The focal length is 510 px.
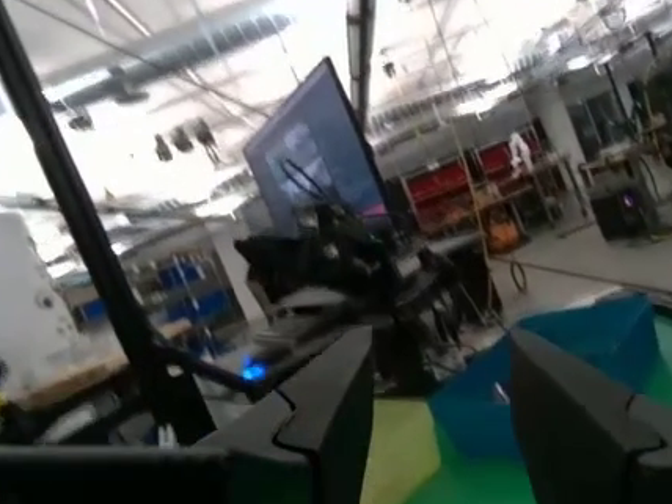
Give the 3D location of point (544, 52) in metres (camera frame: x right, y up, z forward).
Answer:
(1.982, 1.902, 4.697)

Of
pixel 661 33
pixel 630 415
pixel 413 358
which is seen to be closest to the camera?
pixel 630 415

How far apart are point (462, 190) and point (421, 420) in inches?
182.00

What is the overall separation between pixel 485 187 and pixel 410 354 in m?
4.47

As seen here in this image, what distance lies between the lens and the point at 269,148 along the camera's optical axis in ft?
5.92

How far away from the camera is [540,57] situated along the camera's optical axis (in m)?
4.71

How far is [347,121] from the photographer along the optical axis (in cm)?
134.5

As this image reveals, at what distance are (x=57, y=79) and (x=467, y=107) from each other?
3.36m

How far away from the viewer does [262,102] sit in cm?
478.1

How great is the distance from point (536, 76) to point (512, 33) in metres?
0.46

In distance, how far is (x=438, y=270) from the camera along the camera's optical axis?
0.90 meters

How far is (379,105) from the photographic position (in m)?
4.90

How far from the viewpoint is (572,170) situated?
480.9 centimetres

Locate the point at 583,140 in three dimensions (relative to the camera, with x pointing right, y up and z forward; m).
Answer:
(2.394, 1.082, 4.722)

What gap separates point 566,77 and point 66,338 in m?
4.69

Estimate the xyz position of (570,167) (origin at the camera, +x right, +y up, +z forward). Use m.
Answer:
(2.309, 0.836, 4.808)

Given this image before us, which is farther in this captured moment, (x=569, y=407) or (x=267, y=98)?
(x=267, y=98)

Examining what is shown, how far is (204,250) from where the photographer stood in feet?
16.29

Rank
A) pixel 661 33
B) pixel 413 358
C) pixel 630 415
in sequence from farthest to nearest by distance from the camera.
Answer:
pixel 661 33, pixel 413 358, pixel 630 415

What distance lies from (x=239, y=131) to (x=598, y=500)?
4.99 metres

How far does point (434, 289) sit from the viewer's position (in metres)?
0.85

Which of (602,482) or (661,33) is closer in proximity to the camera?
(602,482)

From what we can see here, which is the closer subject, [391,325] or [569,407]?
[569,407]
